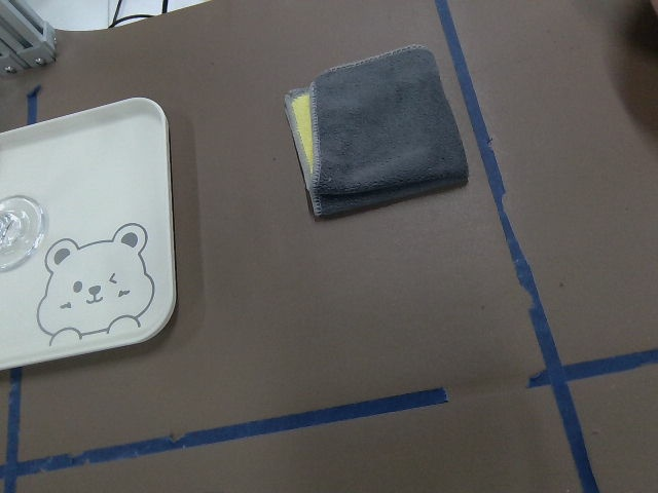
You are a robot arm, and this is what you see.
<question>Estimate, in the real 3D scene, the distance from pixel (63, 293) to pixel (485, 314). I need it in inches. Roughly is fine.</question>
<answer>Best guess: 13 inches.</answer>
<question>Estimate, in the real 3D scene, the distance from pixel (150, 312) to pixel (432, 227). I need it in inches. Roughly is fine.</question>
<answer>Best guess: 9 inches.</answer>
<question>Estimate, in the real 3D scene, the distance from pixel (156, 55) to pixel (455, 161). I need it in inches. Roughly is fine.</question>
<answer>Best guess: 12 inches.</answer>
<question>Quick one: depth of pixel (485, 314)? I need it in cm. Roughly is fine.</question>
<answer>Looks like 33 centimetres.</answer>
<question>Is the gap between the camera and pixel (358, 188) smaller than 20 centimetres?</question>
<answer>No.</answer>
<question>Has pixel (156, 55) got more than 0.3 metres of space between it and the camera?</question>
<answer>Yes.</answer>
